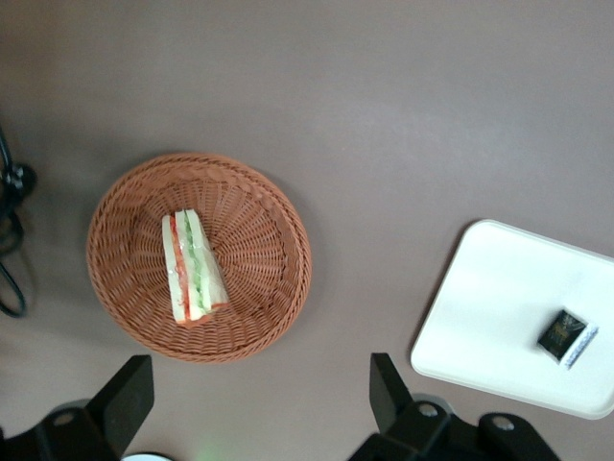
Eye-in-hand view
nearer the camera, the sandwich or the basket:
sandwich
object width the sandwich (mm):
61
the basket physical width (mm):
289
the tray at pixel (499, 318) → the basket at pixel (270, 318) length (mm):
360
